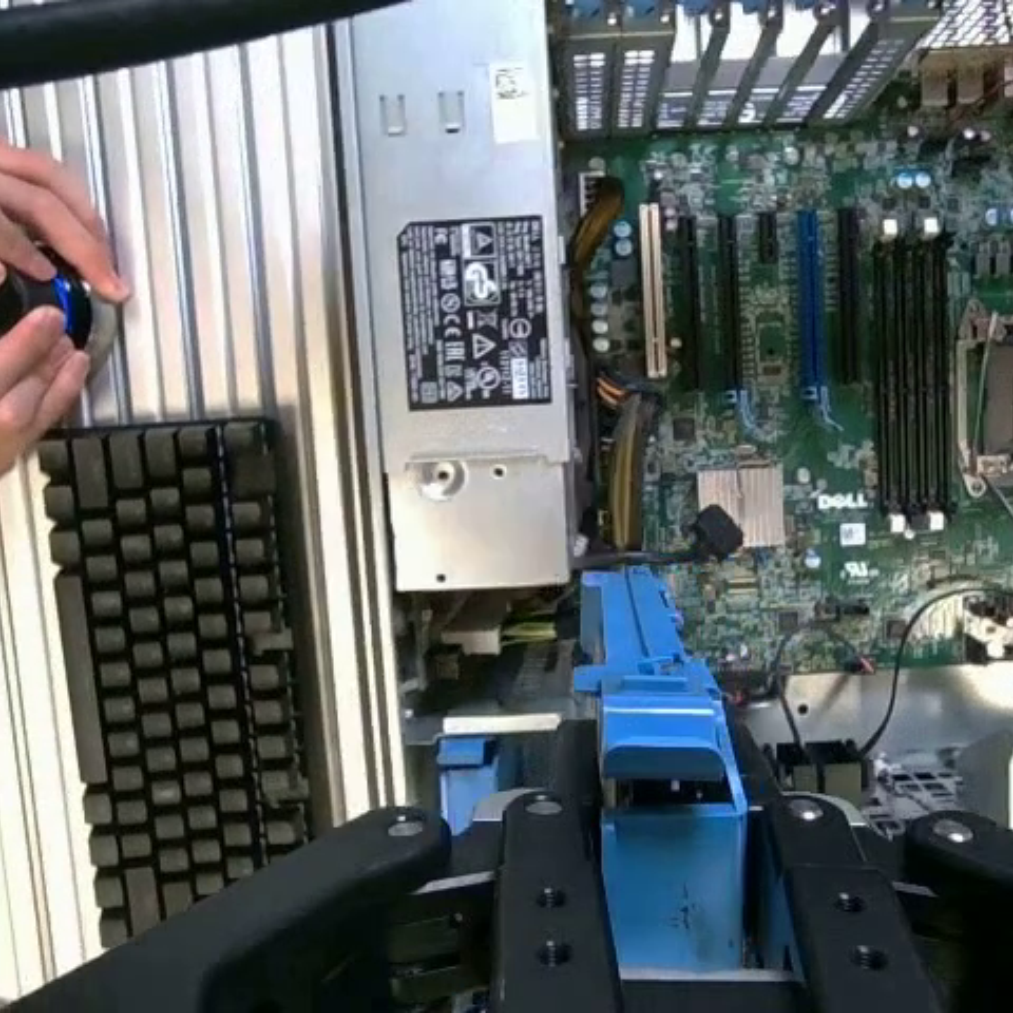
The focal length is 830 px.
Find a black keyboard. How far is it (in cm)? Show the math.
Position in the image: (171, 591)
Edges: (69, 690), (292, 669)
Span in the image = √((292 − 69)² + (690 − 669)²) = 224 px
Physical span ≈ 12.1 cm
Distance from the camera = focal length × physical span ÷ span in the image = 830 × 12.1 ÷ 224 = 44.8 cm
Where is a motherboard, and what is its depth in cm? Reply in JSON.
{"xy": [902, 328], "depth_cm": 43.4}
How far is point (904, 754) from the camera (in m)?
0.470
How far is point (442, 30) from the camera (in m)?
0.280
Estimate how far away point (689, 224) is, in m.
0.423
